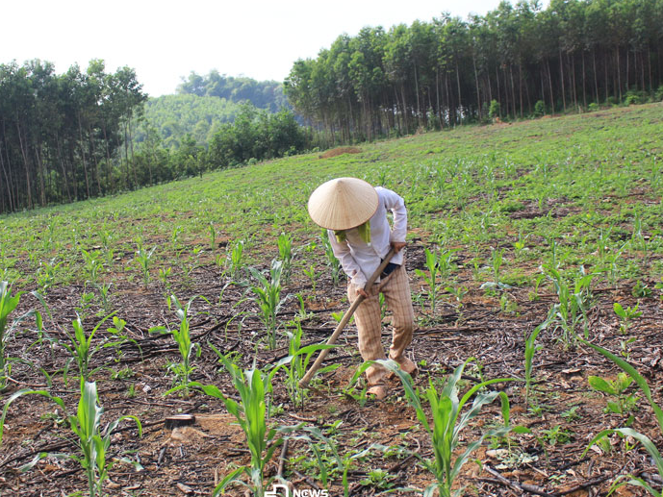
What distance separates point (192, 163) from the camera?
3883 cm

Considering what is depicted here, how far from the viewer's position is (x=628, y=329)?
3.93 metres

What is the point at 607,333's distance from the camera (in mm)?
3904

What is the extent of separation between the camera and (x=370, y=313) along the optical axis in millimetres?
3563

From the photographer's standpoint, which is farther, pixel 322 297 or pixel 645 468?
pixel 322 297

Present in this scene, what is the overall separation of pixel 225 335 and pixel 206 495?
2.08 meters

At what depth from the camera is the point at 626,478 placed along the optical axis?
2167mm

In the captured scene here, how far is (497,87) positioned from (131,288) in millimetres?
39766

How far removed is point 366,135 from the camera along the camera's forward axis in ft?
143

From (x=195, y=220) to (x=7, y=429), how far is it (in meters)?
8.93

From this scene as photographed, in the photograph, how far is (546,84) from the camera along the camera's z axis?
40.3 metres

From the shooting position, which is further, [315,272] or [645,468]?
[315,272]

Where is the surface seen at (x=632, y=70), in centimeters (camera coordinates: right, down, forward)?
(2003, -1180, 3849)

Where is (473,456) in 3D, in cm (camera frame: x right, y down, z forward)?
(66, 96, 260)

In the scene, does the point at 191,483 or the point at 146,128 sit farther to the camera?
the point at 146,128

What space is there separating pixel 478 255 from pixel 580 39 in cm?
3654

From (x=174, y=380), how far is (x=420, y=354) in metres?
1.65

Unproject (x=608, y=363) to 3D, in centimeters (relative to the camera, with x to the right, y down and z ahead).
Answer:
(168, 70, 342)

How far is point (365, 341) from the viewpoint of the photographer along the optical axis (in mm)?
3589

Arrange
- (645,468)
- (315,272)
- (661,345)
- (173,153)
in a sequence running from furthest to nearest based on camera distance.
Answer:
(173,153), (315,272), (661,345), (645,468)

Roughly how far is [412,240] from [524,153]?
28.8ft

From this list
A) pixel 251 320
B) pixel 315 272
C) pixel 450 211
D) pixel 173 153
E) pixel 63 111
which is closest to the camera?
pixel 251 320

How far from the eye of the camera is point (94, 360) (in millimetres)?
4185
